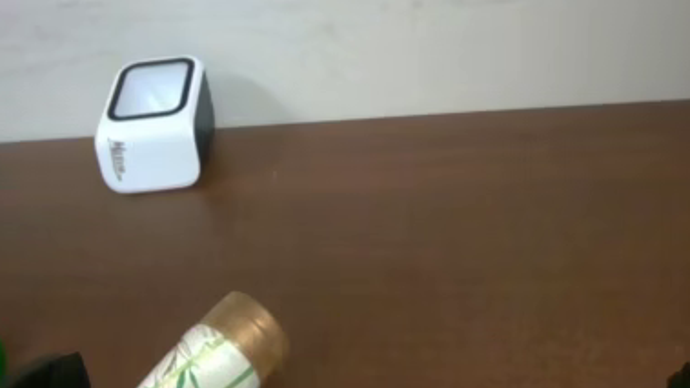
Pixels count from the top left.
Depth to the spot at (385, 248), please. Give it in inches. About 16.9in.
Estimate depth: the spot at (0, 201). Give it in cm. About 57.0cm.
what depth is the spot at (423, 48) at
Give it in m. About 0.592m.
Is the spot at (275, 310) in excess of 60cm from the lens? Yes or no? No.
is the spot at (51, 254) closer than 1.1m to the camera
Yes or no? Yes.
